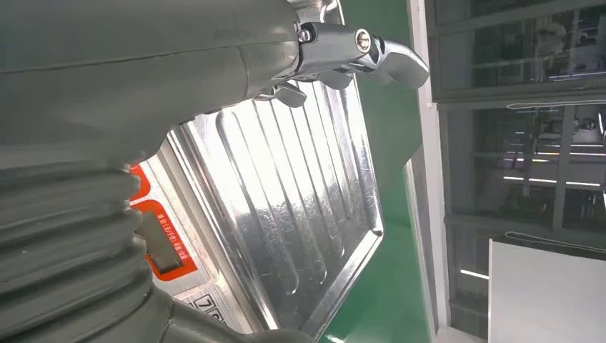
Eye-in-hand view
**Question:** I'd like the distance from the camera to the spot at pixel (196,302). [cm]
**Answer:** 23.6 centimetres

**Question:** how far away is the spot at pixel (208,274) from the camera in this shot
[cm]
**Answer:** 23.4 centimetres

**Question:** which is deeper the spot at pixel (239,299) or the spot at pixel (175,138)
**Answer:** The spot at pixel (239,299)

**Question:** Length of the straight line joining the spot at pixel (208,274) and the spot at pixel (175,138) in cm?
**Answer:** 10.7 centimetres

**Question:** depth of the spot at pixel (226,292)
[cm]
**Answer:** 24.7 centimetres

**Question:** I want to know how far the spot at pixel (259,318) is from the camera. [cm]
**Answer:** 26.6 centimetres

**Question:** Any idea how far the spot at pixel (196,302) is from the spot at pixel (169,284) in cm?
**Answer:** 2.8 centimetres

